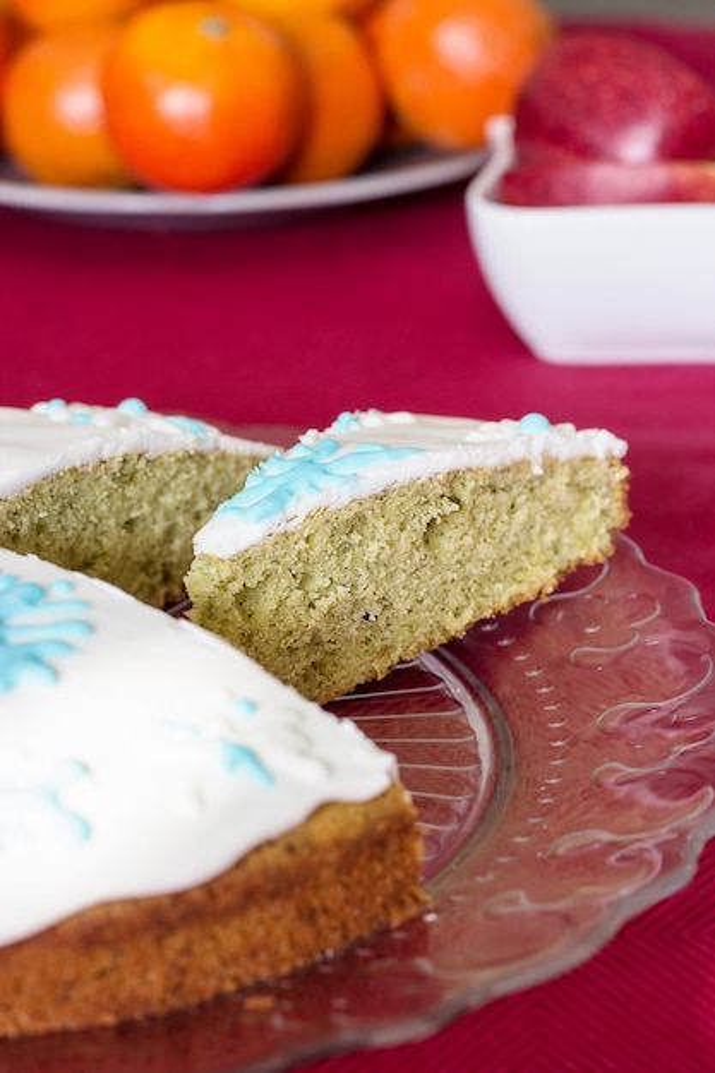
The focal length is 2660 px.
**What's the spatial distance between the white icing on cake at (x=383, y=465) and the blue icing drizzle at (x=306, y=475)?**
Straight line: 1.9 cm.

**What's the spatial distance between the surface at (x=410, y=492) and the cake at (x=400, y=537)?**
Straight line: 1.2 cm.

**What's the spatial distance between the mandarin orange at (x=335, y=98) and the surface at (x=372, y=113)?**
Straight line: 2.2 cm.

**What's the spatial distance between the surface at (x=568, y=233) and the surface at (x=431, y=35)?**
Straight line: 14.5 cm.

